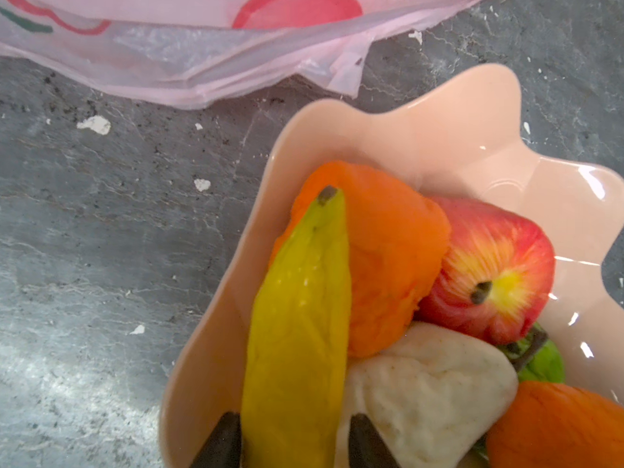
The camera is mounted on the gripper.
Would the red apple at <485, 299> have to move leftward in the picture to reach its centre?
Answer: yes
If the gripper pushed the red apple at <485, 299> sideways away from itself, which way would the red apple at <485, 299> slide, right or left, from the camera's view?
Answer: right
